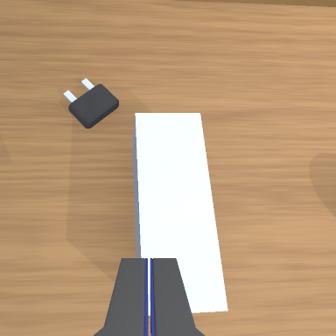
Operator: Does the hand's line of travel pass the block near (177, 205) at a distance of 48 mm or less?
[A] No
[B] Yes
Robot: [B] Yes
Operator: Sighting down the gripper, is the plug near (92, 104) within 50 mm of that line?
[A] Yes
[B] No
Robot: [B] No
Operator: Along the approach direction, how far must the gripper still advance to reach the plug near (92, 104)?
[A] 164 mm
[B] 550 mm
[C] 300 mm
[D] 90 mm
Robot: [A] 164 mm
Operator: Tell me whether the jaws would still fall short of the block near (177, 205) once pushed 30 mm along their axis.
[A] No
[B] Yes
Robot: [B] Yes
